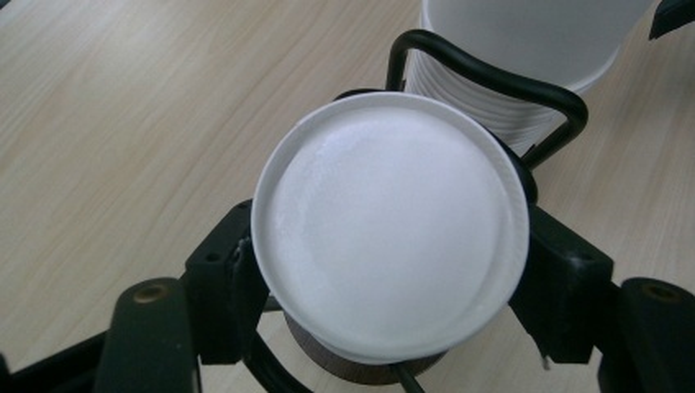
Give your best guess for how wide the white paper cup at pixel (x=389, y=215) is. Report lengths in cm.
about 5.6 centimetres
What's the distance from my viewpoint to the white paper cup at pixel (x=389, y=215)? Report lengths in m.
about 0.076 metres
